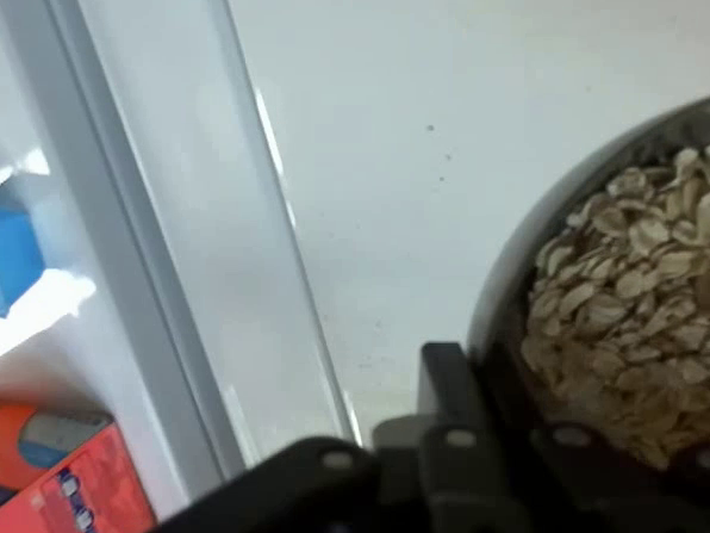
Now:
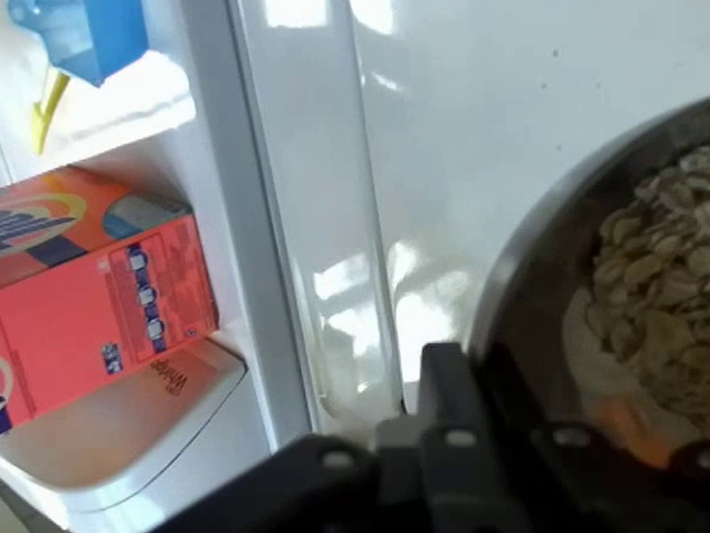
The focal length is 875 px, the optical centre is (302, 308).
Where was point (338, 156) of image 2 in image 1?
[290, 344]
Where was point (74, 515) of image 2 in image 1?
out of view
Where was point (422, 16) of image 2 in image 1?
[371, 206]
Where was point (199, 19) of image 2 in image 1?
[102, 231]
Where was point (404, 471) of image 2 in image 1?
on the gripper
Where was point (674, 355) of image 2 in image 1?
moved
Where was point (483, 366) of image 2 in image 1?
on the gripper
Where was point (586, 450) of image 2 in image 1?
on the gripper
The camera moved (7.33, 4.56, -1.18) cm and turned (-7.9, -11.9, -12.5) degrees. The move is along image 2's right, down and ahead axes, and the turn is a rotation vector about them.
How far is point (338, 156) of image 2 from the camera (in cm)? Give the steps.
Match in image 1: (290, 344)
Lens distortion: small
With the camera's turn undone = (290, 344) rotated by (7.9, 11.9, 12.5) degrees = (479, 240)
Shift in x = 479 − 338 = 141 px
Pixels from centre = 479 − 302 = 177 px
Depth = (focal length × move right − pixels from centre × move ahead) / shift = (875 × 7.33 − 177 × (-1.18)) / 141 = (6413.75 − (-208.86)) / 141 = 6622.61 / 141 = 47.0 cm
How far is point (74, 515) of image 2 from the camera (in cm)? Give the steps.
Match in image 1: out of view, so can't triangulate
Depth ≈ 69.6 cm
